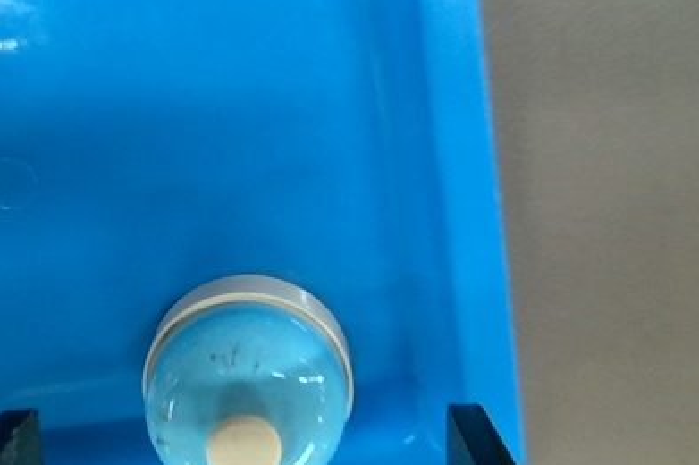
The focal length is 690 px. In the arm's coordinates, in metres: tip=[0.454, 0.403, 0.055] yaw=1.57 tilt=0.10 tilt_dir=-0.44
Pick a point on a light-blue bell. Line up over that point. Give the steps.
Light-blue bell: pixel (249, 383)
Spot straight below the gripper: (249, 378)
Offset right in the picture ≈ 0.000 m
Offset up in the picture ≈ -0.001 m
Picture right, in the arm's axes = (cos(yaw), sin(yaw)) = (cos(1.57), sin(1.57)) = (0.001, 1.000)
Picture up, in the arm's axes = (-sin(yaw), cos(yaw)) = (-1.000, 0.001)
Move = offset right × picture right + offset up × picture up = 0.000 × (0.001, 1.000) + (-0.001) × (-1.000, 0.001) = (0.001, 0.000) m
Target = tip + move = (0.454, 0.403) + (0.001, 0.000) = (0.455, 0.403) m
Length of the move = √(0.001² + 0.000²) = 0.001 m
Already lined up (within 0.02 m)? 0.001 < 0.02, so yes
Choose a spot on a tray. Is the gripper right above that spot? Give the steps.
Tray: pixel (472, 92)
Spot straight below the gripper: (249, 378)
Offset right in the picture ≈ 0.056 m
Offset up in the picture ≈ 0.075 m
Picture right, in the arm's axes = (cos(yaw), sin(yaw)) = (cos(1.57), sin(1.57)) = (0.001, 1.000)
Picture up, in the arm's axes = (-sin(yaw), cos(yaw)) = (-1.000, 0.001)
Move = offset right × picture right + offset up × picture up = 0.056 × (0.001, 1.000) + 0.075 × (-1.000, 0.001) = (-0.075, 0.056) m
Target = tip + move = (0.454, 0.403) + (-0.075, 0.056) = (0.379, 0.459) m
Length of the move = √((-0.075)² + 0.056²) = 0.094 m
Lined up (within 0.02 m)? 0.094 ≥ 0.02, so no
